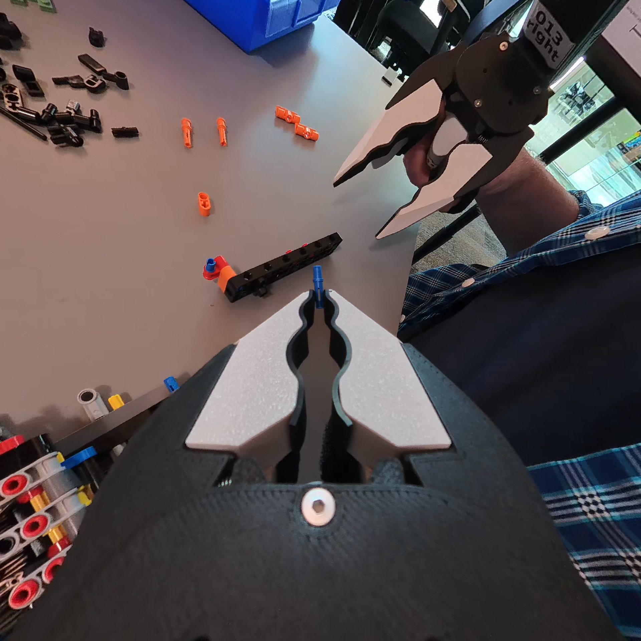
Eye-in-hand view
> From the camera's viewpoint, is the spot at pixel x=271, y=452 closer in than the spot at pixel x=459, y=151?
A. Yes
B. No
A
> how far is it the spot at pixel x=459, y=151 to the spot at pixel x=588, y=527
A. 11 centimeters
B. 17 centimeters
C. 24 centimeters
C
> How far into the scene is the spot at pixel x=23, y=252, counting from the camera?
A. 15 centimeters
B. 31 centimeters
A
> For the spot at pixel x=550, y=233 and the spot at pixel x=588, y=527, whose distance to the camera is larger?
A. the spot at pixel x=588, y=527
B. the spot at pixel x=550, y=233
B
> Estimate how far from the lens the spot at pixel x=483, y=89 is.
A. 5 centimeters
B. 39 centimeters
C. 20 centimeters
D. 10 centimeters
C
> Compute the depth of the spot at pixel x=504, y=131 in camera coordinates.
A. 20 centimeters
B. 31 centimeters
A
